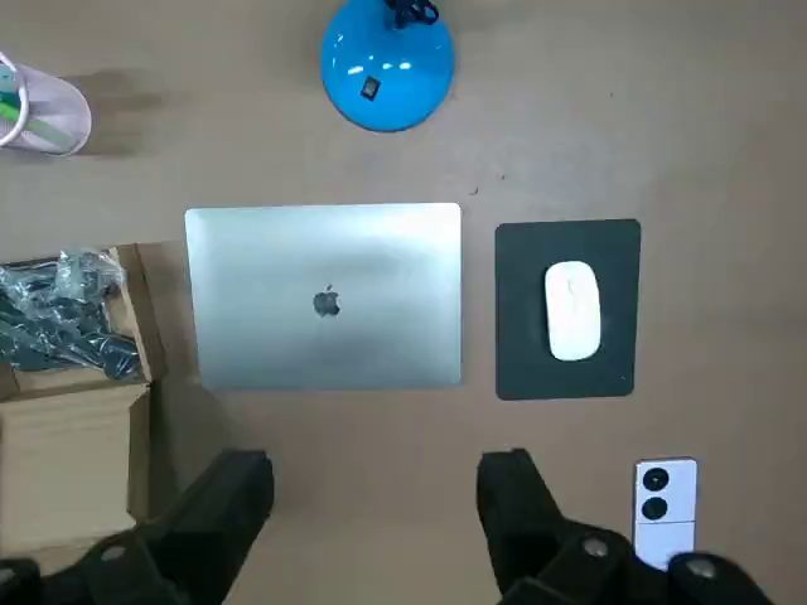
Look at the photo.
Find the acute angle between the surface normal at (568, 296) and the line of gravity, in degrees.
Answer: ~8 degrees
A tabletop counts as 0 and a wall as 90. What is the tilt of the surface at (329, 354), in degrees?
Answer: ~0 degrees
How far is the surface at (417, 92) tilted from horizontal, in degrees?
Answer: ~5 degrees
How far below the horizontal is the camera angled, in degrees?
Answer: ~80 degrees
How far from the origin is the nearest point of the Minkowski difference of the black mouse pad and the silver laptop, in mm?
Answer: ~40 millimeters
